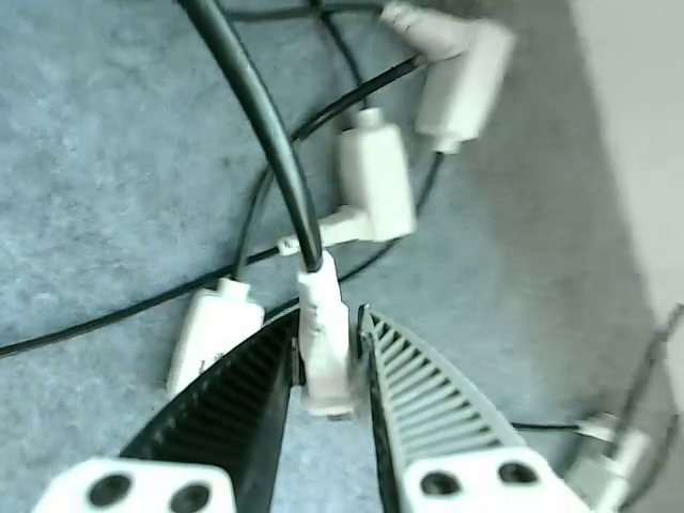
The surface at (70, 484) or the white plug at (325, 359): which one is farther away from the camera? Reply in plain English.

As for the surface at (70, 484) and the white plug at (325, 359), the farther away is the white plug at (325, 359).

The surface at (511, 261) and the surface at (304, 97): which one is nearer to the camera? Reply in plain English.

From the camera's viewpoint, the closer of the surface at (511, 261) and the surface at (304, 97) is the surface at (304, 97).

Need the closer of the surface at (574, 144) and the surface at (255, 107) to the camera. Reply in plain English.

Between the surface at (255, 107) and the surface at (574, 144), the nearer to the camera turns out to be the surface at (255, 107).

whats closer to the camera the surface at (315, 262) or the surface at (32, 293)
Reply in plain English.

Of the surface at (315, 262) and the surface at (32, 293), the shallower in depth is the surface at (315, 262).

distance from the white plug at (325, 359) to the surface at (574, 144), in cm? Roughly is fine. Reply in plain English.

The direct distance between the white plug at (325, 359) and the surface at (574, 144) works out to 25 centimeters.

